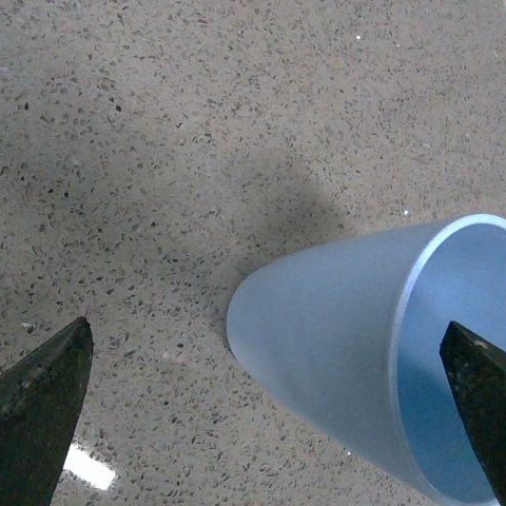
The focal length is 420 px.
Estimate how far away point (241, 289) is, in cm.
18.5
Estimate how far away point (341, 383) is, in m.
0.108
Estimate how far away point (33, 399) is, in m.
0.073
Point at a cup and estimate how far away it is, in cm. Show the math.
Location: (336, 326)
Edges: (340, 440), (477, 214)
Size in the image = sqrt((477 - 340)^2 + (440 - 214)^2) = 264 px
Real size: about 7.1 cm
Depth = focal length * real size / size in the image = 420 * 7.1 / 264 = 11.3 cm
